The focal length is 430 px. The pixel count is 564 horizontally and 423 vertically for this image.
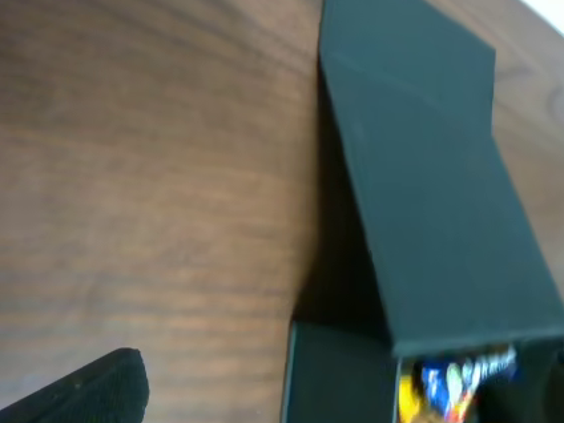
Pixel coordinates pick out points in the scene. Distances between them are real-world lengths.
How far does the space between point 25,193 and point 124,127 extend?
0.048 meters

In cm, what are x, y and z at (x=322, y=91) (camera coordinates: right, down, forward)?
(2.6, -7.4, 26.7)

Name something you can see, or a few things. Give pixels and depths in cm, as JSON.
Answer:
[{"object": "container", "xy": [444, 233], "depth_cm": 26.0}]

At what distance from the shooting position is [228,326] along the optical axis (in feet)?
0.759

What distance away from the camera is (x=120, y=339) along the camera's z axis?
0.663 ft

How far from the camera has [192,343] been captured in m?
0.221

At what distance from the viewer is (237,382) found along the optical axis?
0.234 meters

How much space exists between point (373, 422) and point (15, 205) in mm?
185

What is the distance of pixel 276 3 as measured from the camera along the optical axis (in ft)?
0.815

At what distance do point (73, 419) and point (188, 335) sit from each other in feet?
0.479

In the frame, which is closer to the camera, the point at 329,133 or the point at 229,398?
the point at 229,398

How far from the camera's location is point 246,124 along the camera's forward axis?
238 millimetres

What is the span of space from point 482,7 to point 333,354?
13.19 inches

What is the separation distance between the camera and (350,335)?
22.3cm

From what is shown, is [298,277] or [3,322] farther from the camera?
[298,277]

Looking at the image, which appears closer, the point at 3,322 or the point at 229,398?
the point at 3,322

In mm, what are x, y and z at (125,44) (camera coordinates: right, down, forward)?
(-69, -74, 205)

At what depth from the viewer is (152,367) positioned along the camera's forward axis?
0.210m
